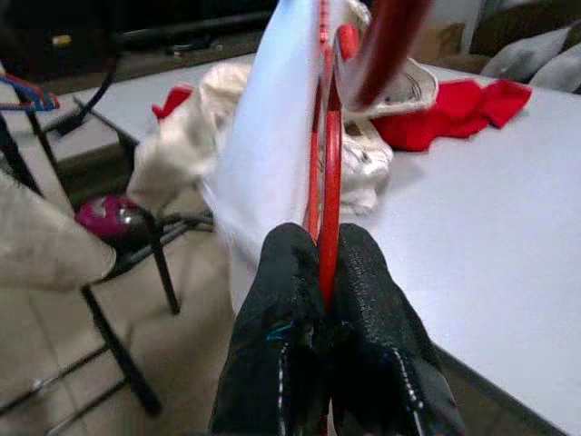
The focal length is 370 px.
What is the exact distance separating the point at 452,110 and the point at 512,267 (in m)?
0.338

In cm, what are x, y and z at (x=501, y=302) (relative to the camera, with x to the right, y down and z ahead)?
(17.5, 7.3, 30.8)

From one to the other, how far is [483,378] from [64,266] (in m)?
0.655

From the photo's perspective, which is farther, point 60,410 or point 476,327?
point 60,410

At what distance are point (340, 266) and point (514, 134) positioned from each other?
2.076ft

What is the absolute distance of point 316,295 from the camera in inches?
2.58

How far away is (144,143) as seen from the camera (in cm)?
41.6

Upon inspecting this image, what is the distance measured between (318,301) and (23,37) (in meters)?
1.285

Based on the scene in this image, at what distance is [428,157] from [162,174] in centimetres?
35.2

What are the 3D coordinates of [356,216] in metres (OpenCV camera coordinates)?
(0.070, 0.002, 0.399)

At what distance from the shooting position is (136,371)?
91.8 cm

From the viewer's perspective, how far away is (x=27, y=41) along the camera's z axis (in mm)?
1013

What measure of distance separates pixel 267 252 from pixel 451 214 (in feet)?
1.252

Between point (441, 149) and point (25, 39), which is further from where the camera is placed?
point (25, 39)

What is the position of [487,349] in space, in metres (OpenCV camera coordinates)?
(0.145, 0.098, 0.272)

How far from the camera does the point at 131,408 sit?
89.9cm

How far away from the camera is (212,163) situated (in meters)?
0.423

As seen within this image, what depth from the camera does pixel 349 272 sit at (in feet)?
0.227

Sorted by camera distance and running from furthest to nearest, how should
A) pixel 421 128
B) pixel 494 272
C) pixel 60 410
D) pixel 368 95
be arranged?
pixel 60 410 → pixel 421 128 → pixel 494 272 → pixel 368 95

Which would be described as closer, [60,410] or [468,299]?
[468,299]

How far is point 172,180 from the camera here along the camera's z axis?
1.424 feet

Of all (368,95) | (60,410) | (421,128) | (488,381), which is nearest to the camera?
(368,95)

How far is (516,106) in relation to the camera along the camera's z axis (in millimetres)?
630
